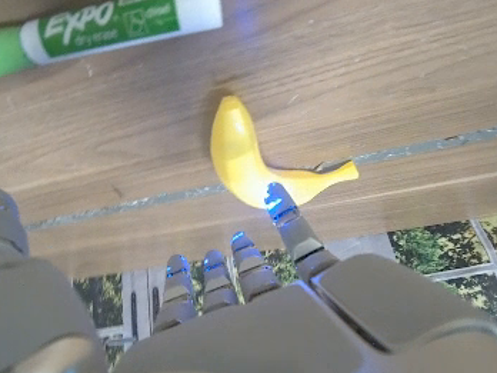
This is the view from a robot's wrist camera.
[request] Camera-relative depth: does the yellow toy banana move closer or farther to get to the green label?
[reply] Closer
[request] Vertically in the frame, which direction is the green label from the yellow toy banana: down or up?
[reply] Up
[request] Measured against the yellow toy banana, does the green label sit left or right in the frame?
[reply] Left
